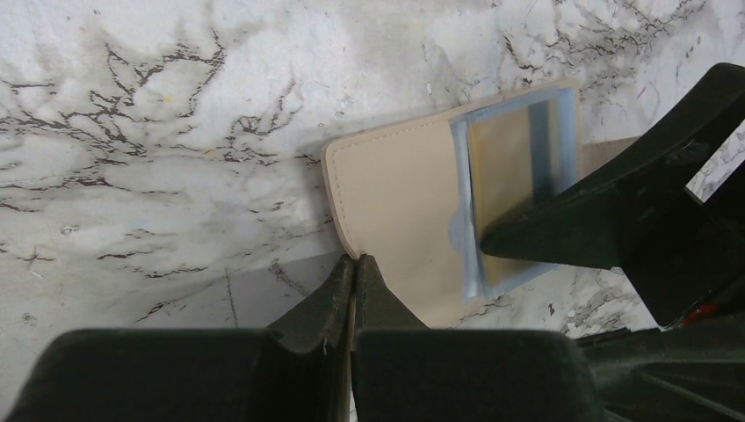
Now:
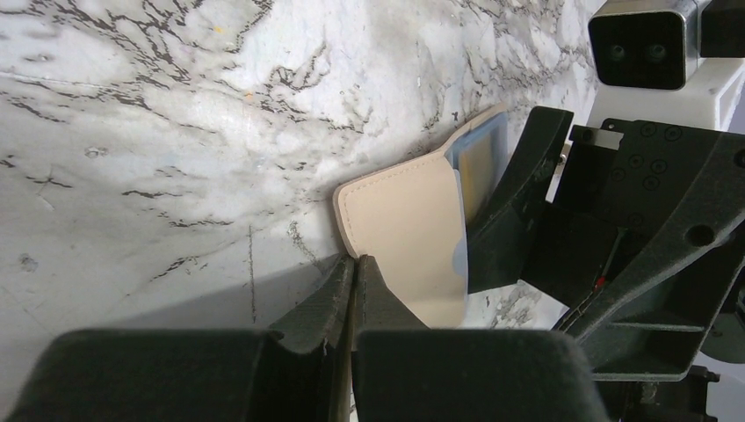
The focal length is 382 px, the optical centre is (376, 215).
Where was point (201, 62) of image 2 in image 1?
[155, 134]
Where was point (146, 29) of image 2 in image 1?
[97, 118]
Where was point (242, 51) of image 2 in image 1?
[196, 112]
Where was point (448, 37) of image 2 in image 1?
[473, 26]
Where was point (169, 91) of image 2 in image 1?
[127, 166]
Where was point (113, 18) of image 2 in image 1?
[66, 117]
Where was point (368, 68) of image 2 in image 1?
[354, 90]
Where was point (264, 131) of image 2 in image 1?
[230, 181]
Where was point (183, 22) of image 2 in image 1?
[131, 102]
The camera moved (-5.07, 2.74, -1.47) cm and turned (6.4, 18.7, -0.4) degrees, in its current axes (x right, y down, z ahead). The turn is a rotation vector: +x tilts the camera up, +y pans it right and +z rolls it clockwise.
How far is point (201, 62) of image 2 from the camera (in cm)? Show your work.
Match in image 1: (155, 134)
Lens distortion: small
Corrected for the turn = (155, 134) rotated by (-6.4, -18.7, 0.4) degrees = (-51, 158)
Disparity in x = -51 - 201 = -252 px
Pixels from centre = -51 - 376 = -427 px
Depth = (focal length * move right - pixels from centre * move ahead) / disparity = (382 * (-5.07) - (-427) * (-1.47)) / (-252) = (-1936.74 - 627.69) / (-252) = -2564.43 / (-252) = 10.2 cm
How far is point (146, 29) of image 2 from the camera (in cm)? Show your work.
Match in image 1: (97, 118)
Lens distortion: small
Corrected for the turn = (97, 118) rotated by (-6.4, -18.7, 0.4) degrees = (-151, 131)
Disparity in x = -151 - 146 = -297 px
Pixels from centre = -151 - 376 = -527 px
Depth = (focal length * move right - pixels from centre * move ahead) / disparity = (382 * (-5.07) - (-527) * (-1.47)) / (-297) = (-1936.74 - 774.69) / (-297) = -2711.43 / (-297) = 9.1 cm
